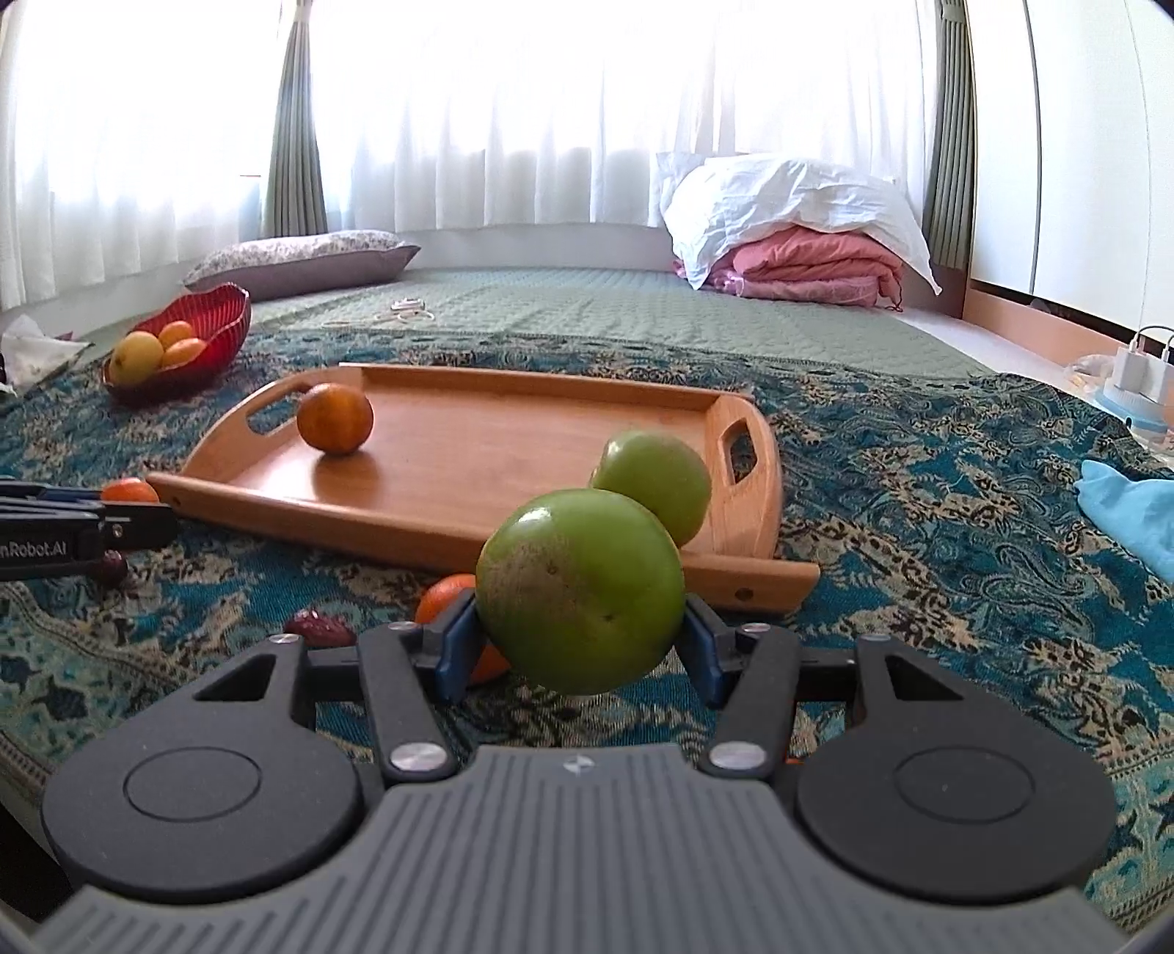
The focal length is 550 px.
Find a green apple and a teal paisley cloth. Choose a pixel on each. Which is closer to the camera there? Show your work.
Green apple: at (580, 581), depth ≈ 10.9 cm
Teal paisley cloth: at (931, 498), depth ≈ 31.9 cm
Depths: 10.9 < 31.9
Answer: green apple
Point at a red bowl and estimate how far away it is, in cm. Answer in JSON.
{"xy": [218, 312], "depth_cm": 59.4}
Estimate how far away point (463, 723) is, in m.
0.17
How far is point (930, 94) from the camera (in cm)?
120.1
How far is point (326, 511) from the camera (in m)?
0.24
